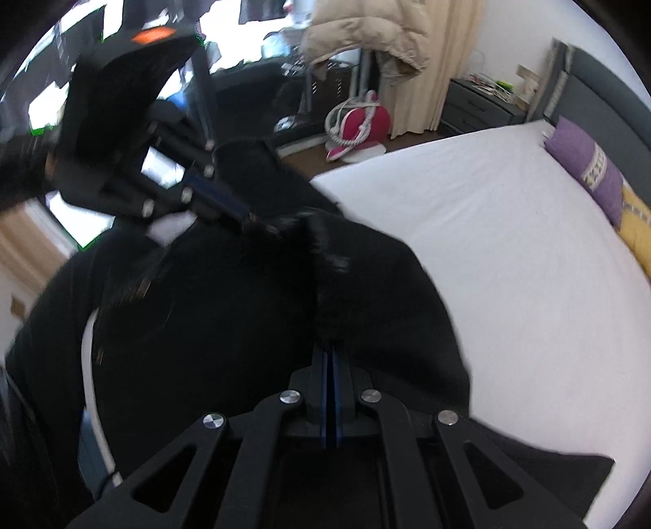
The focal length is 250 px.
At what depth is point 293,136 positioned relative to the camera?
128.4cm

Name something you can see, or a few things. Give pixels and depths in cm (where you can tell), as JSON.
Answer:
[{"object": "bed", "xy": [508, 265], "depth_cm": 24.1}, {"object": "beige jacket", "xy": [366, 36]}, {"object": "pants", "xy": [223, 305]}]

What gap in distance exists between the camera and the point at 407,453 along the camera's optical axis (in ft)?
0.159

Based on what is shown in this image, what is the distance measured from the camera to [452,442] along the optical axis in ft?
0.174

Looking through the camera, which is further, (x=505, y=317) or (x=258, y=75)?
(x=258, y=75)

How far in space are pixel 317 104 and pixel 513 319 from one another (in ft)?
4.524

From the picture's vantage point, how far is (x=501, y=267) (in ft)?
0.782

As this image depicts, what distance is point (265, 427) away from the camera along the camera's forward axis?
6.0cm

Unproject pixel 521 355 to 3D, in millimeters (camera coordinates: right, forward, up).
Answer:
(200, 187, -75)

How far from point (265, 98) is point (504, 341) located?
1.422m

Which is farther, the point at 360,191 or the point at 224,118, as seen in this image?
the point at 224,118

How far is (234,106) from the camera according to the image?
3.278ft

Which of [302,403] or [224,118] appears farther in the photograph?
[224,118]

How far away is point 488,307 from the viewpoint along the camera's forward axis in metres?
0.214

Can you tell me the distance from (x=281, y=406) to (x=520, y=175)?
1.842ft

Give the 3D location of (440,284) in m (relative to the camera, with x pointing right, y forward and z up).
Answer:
(0.113, 0.226, -0.002)

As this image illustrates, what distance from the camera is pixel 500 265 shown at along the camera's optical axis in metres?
0.240

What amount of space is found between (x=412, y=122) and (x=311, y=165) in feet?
2.148
